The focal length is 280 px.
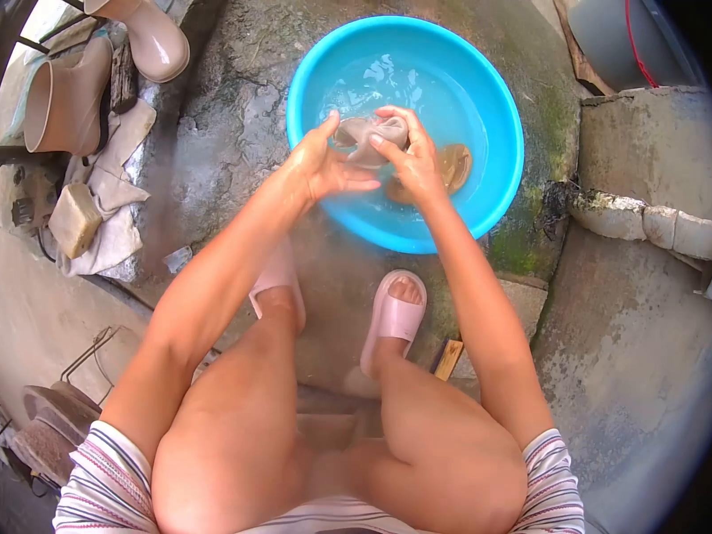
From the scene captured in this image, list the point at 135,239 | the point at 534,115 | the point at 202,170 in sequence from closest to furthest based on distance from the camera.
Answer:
the point at 135,239
the point at 202,170
the point at 534,115

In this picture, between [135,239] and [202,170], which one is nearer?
[135,239]

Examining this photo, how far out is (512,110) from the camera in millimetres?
382

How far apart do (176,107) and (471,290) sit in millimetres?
539

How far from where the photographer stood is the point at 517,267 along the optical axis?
59.7 centimetres

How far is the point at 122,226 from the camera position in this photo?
0.987 feet

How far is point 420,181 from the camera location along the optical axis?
0.28 m

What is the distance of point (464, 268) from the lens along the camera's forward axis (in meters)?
0.29

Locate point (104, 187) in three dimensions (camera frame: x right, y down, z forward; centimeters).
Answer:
(-37.8, -12.3, 27.1)

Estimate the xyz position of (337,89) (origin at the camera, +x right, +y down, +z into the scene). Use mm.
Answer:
(-25, -309, 406)

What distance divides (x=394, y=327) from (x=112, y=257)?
0.52 meters

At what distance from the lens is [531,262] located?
1.934 feet

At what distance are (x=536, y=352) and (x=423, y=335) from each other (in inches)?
13.86

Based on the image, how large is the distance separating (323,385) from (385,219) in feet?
1.27

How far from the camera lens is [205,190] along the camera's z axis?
0.43 meters

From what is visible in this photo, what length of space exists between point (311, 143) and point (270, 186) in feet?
0.22

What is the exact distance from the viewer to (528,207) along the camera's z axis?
54.7 cm

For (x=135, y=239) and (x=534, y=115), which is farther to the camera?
(x=534, y=115)

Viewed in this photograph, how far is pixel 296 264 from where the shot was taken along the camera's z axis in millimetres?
530

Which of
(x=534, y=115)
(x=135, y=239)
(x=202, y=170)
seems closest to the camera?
(x=135, y=239)

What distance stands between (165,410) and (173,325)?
0.263 feet

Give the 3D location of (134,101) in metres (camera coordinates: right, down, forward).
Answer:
(-0.322, -0.249, 0.248)

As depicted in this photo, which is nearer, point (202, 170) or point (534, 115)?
point (202, 170)
